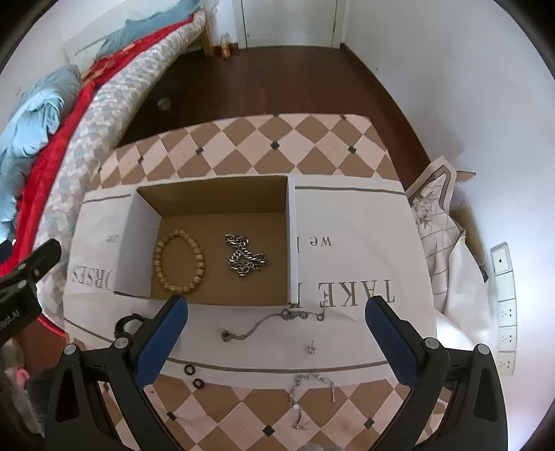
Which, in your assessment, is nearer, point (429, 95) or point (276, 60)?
point (429, 95)

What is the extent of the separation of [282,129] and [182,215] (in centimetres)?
20.8

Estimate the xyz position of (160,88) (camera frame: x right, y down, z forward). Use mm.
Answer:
(-898, -1142, 1182)

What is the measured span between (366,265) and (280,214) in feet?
0.402

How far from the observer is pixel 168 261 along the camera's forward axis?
24.3 cm

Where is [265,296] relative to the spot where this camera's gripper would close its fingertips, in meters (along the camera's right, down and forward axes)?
(-0.013, 0.031, 0.100)

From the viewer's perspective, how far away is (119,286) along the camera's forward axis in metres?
0.171

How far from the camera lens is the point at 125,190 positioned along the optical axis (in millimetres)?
289

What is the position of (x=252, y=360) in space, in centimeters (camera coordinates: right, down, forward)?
(-2.6, 13.7, 20.4)

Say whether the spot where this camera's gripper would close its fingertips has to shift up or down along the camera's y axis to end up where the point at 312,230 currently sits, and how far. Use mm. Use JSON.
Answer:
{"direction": "up", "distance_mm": 43}

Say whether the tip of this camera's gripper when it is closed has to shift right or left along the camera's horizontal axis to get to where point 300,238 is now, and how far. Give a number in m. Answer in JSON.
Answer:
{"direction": "right", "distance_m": 0.028}

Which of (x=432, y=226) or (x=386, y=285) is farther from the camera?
(x=432, y=226)

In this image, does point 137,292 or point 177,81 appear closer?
point 137,292

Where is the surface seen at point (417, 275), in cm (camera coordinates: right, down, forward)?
(18.6, 5.2, 23.3)

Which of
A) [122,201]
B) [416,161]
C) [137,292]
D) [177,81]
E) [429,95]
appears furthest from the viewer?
[177,81]

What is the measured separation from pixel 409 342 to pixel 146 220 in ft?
0.904

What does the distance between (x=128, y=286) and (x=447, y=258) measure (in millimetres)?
722

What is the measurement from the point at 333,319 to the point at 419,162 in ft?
3.251

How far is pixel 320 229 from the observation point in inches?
10.13

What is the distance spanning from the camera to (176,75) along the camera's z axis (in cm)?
124.8

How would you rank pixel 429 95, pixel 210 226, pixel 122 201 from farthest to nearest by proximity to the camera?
pixel 429 95
pixel 122 201
pixel 210 226

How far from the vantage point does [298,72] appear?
1.162 m

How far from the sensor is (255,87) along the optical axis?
108.9 centimetres

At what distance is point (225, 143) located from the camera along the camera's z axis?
31.2cm

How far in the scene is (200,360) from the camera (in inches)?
7.99

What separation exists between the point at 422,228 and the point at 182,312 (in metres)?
0.620

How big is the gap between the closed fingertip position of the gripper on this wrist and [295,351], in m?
0.120
